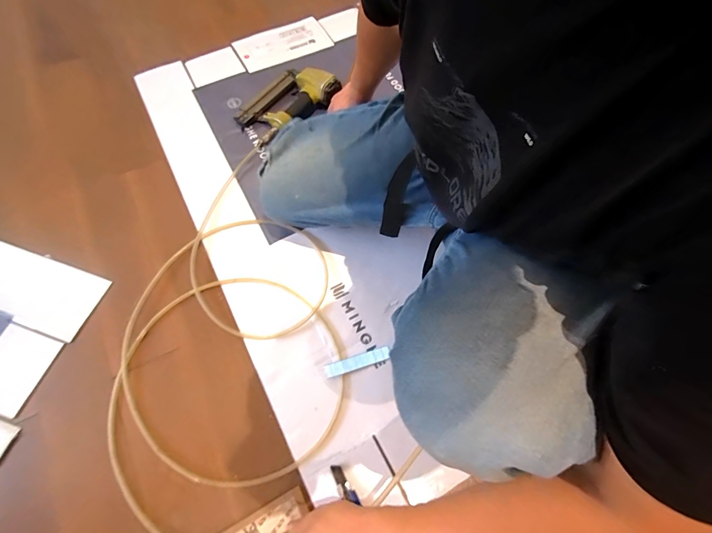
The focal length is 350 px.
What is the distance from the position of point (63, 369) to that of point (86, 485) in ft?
0.675

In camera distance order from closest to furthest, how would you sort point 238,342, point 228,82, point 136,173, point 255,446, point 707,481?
point 707,481
point 255,446
point 238,342
point 136,173
point 228,82

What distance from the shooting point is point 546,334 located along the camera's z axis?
0.224m

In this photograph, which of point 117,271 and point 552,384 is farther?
point 117,271

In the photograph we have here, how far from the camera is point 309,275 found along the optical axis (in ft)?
2.365

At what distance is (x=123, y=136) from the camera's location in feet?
3.328

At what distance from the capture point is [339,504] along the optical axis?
401 mm

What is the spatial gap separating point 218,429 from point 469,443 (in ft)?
1.706

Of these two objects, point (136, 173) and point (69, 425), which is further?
point (136, 173)

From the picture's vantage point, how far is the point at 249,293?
70.7cm

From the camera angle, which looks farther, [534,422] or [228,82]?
[228,82]

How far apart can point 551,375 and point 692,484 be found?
0.091 metres

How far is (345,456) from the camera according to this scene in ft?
1.941

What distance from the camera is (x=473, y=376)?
0.690ft

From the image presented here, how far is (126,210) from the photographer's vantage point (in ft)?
2.743

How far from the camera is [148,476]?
1.857ft

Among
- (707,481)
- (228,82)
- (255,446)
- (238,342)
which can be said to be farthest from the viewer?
(228,82)

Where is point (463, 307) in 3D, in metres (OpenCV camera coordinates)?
(0.073, 0.028, 0.237)

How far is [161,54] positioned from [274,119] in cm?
59.9

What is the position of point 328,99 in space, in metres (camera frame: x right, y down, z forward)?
(-0.070, -0.433, 0.904)

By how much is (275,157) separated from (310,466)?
1.794 ft

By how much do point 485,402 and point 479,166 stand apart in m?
0.177

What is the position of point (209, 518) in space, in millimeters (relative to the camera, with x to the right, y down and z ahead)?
(-231, 397, 551)
